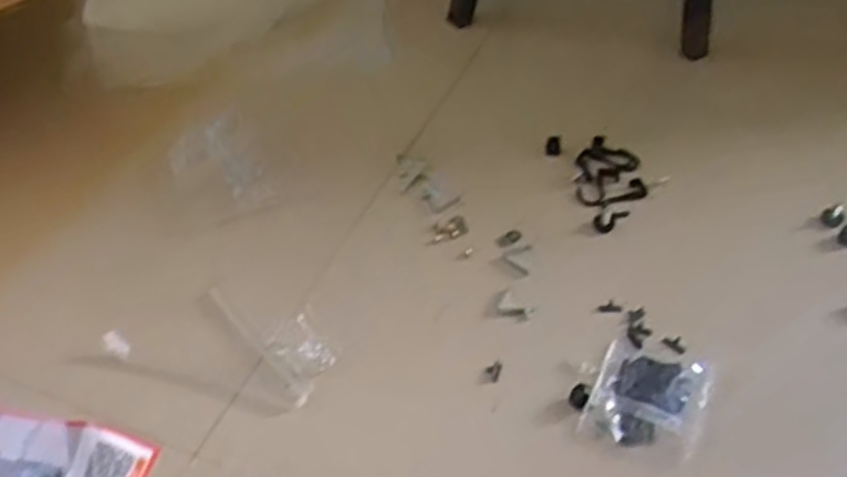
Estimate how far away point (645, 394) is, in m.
0.69
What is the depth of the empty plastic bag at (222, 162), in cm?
87.9
